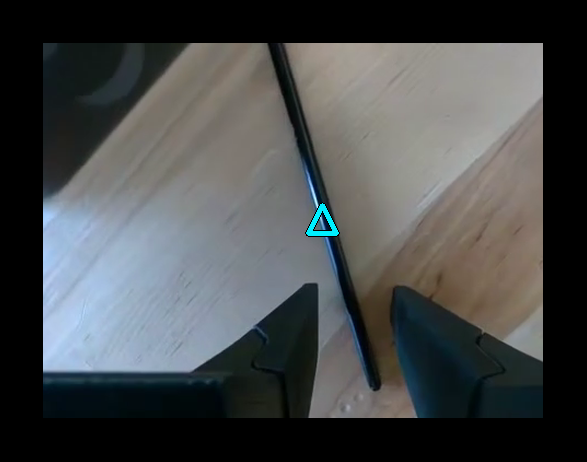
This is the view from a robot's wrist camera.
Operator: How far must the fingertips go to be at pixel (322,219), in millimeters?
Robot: 28
